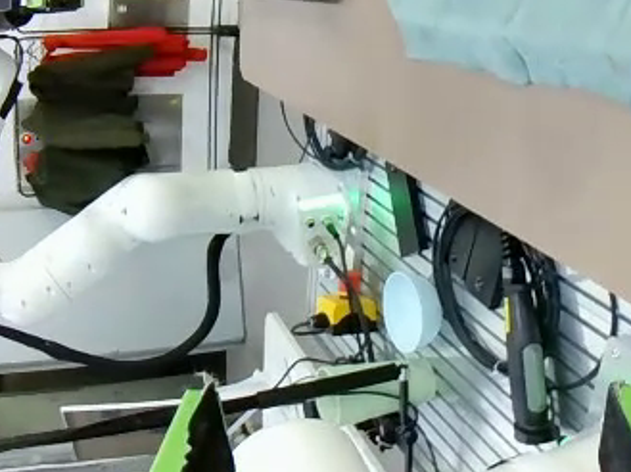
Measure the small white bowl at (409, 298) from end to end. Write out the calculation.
Actual size ≈ 10.6 cm
Edge pixels: (412, 275), (412, 352)
Apparent size = 352 − 275 = 77 px
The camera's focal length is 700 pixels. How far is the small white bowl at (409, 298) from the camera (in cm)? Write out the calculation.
Distance from the camera = focal length × actual size / apparent size = 700 × 10.6 / 77 = 96.4 cm
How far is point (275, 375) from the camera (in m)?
1.439
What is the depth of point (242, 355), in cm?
479.6
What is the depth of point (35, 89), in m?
3.695
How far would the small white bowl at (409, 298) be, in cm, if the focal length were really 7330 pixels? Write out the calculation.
Distance from the camera = focal length × actual size / apparent size = 7330 × 10.6 / 77 = 1009.1 cm
